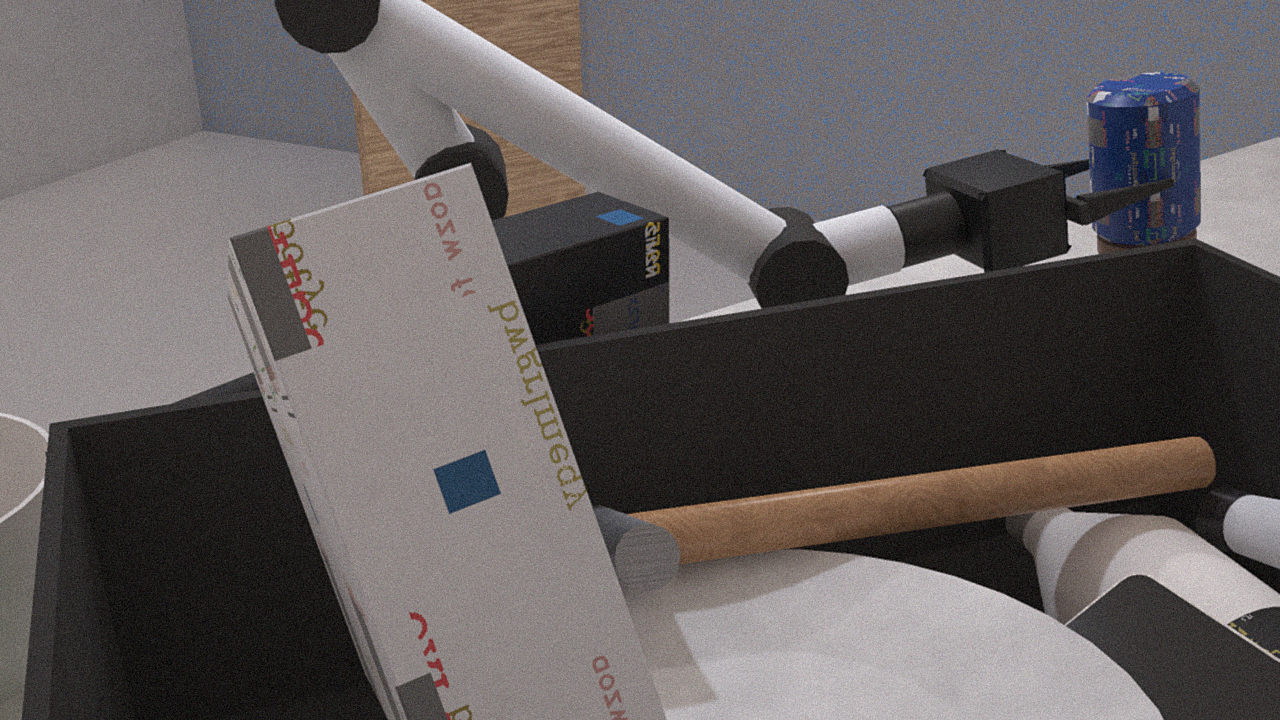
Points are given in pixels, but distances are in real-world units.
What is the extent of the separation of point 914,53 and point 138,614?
2.953 m

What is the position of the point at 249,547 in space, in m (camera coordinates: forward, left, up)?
(0.601, 0.180, -0.086)

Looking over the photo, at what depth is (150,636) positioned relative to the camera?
1.976 feet

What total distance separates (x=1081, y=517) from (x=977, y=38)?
8.964 feet

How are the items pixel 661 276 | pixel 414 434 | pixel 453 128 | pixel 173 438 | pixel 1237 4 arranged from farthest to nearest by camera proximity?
pixel 1237 4 > pixel 453 128 > pixel 661 276 > pixel 173 438 > pixel 414 434

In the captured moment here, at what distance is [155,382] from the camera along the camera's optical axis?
271.0 cm

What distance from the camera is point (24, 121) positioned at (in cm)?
384.2

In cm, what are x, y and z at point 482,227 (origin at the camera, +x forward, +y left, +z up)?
(31.8, 3.8, 3.2)

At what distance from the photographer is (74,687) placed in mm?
446

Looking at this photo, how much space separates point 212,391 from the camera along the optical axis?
2.339 feet

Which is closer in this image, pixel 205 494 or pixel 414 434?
pixel 414 434

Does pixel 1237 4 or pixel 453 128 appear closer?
pixel 453 128

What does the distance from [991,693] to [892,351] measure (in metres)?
0.226

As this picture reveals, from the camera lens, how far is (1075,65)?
309.8cm

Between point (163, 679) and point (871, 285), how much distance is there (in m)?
0.699

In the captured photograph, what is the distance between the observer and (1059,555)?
63.6 centimetres

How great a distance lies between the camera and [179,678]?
0.616m
